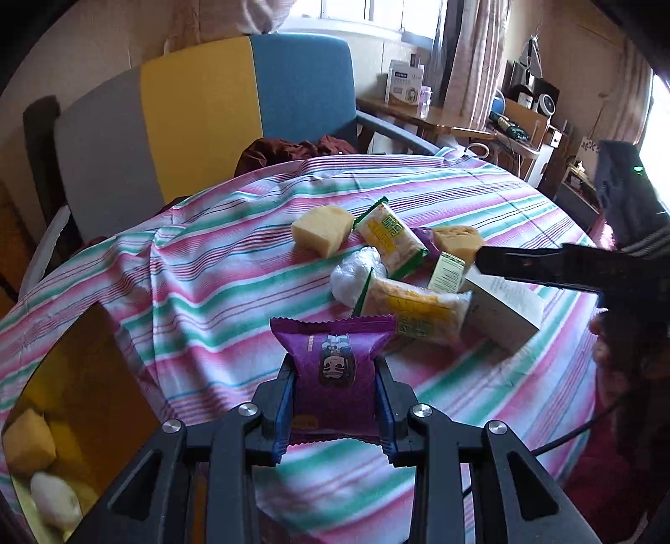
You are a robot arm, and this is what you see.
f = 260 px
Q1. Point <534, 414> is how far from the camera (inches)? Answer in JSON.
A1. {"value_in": 7.0}

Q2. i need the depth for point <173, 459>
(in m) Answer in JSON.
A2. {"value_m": 0.051}

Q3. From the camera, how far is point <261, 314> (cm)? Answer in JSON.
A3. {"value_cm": 24.2}

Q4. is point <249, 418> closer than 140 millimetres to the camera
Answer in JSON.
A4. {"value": true}

